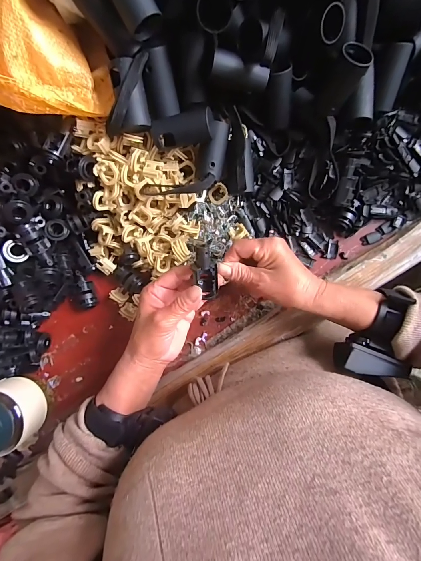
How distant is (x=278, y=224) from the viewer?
36.8cm

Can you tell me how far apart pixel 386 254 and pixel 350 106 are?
17.6cm

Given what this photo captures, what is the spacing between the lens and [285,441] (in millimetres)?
207

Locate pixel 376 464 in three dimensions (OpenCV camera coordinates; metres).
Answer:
(0.101, 0.111, 0.185)

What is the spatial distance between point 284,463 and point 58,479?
22.4 centimetres

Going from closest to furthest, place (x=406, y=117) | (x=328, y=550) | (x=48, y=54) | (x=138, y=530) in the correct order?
1. (x=328, y=550)
2. (x=138, y=530)
3. (x=48, y=54)
4. (x=406, y=117)

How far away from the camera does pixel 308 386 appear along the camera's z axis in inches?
9.30

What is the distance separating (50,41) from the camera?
26.6 centimetres

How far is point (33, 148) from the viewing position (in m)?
0.335

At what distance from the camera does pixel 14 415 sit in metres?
0.341

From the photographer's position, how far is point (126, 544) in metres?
0.204

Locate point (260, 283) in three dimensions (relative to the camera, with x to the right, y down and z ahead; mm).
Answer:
(51, 3, 296)

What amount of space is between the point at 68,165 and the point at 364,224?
0.362 m

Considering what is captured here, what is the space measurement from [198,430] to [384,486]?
125mm

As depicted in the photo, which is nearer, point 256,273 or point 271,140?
point 256,273

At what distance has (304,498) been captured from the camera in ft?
0.597

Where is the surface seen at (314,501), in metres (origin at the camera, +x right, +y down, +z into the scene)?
(0.062, 0.130, 0.179)

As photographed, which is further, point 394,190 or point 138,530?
point 394,190

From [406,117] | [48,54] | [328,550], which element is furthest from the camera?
[406,117]

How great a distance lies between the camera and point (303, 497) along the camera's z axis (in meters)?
0.182

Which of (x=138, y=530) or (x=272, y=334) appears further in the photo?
(x=272, y=334)

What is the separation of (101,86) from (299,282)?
0.292m

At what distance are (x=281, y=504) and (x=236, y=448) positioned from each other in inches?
1.67
